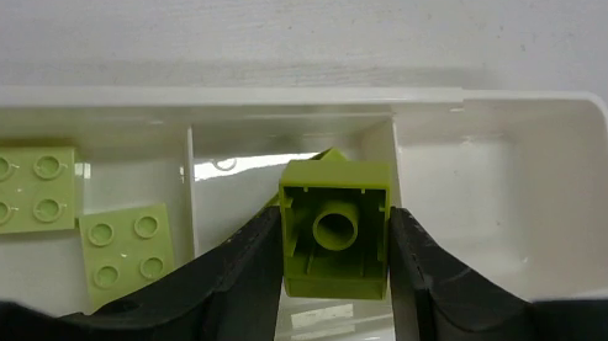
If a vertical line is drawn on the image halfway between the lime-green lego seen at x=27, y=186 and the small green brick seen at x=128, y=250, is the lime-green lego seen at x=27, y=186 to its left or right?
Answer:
Left
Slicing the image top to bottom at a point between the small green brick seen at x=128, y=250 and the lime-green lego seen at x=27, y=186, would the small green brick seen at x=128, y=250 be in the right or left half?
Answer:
Right
